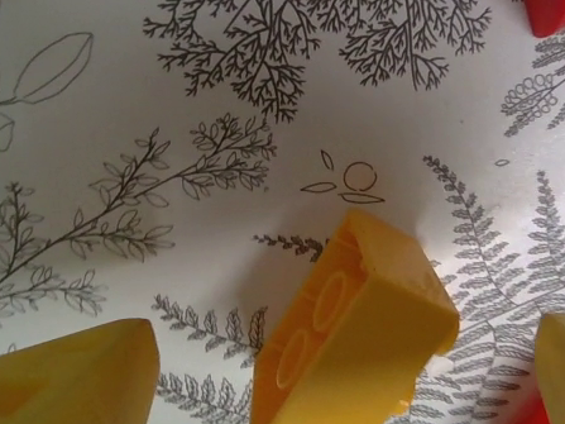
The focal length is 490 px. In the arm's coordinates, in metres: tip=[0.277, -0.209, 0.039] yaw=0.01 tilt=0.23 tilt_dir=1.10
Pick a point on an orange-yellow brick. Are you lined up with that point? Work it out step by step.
Orange-yellow brick: at (370, 315)
Where the gripper would land: (346, 338)
Offset right in the image: about 0.004 m
Offset up in the image: about 0.008 m
Image right, in the arm's axes = (cos(yaw), sin(yaw)) = (cos(0.01), sin(0.01)) = (1.000, 0.010)
Image up, in the arm's axes = (-sin(yaw), cos(yaw)) = (-0.010, 1.000)
Move = offset right * image right + offset up * image up = 0.004 * (1.000, 0.010) + 0.008 * (-0.010, 1.000) = (0.004, 0.008) m
Target = tip + move = (0.277, -0.209) + (0.004, 0.008) = (0.281, -0.201) m
Distance to move = sqrt(0.004^2 + 0.008^2) = 0.009 m
Lined up (within 0.02 m)? 0.009 < 0.02, so yes
